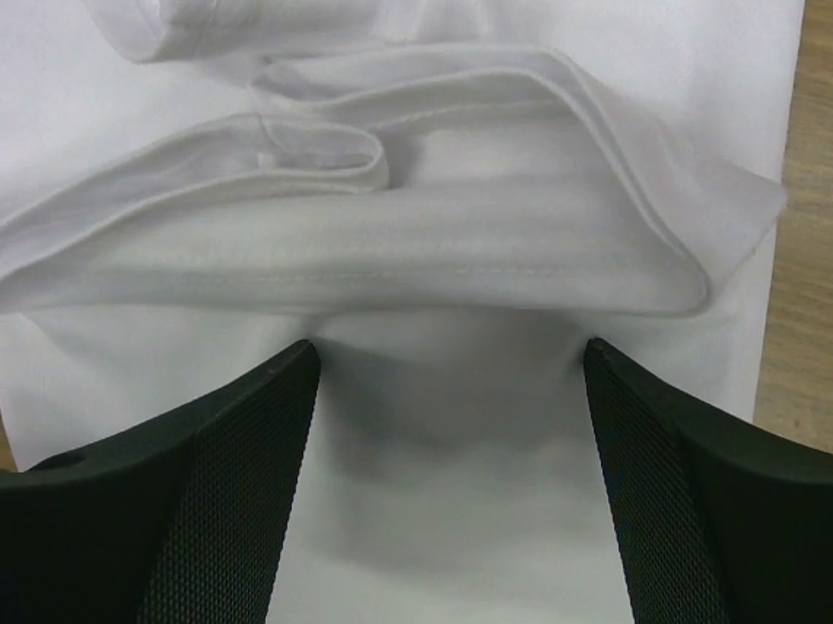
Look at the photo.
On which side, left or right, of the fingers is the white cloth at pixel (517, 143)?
Right
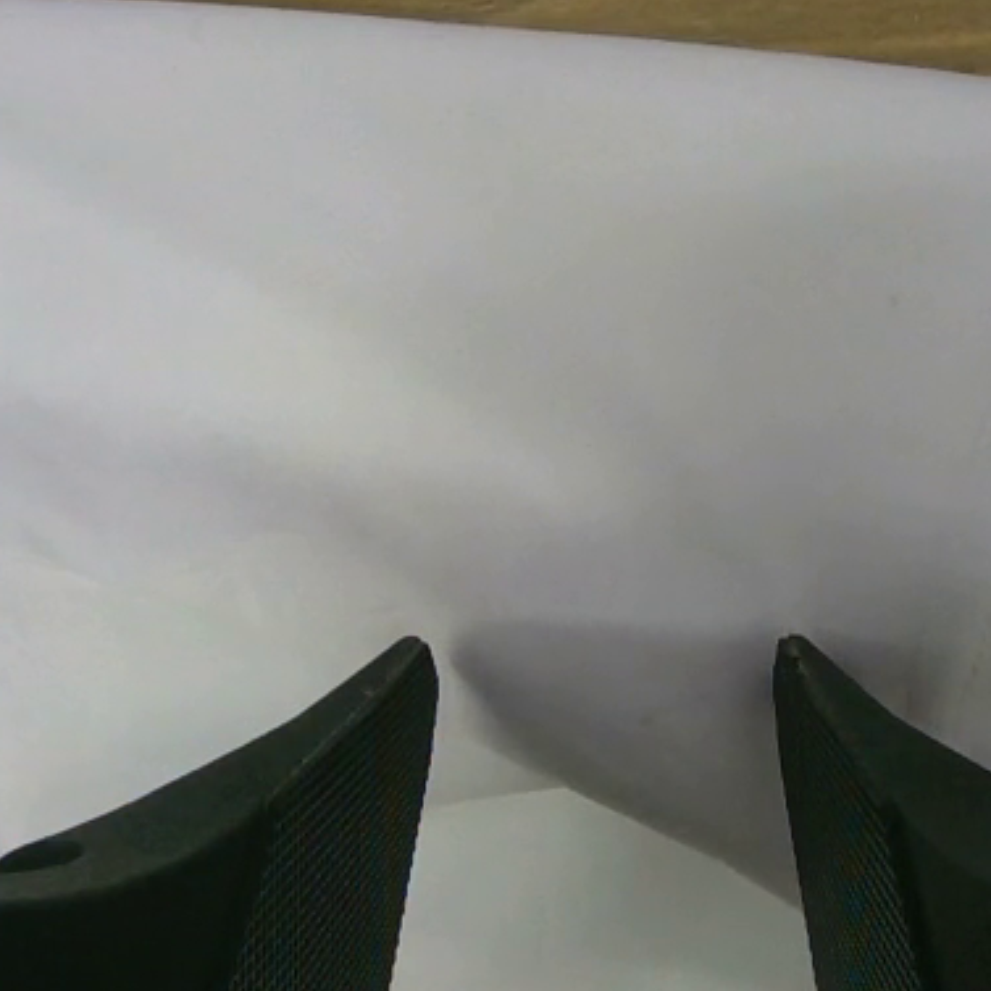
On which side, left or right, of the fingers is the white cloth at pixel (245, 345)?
Left
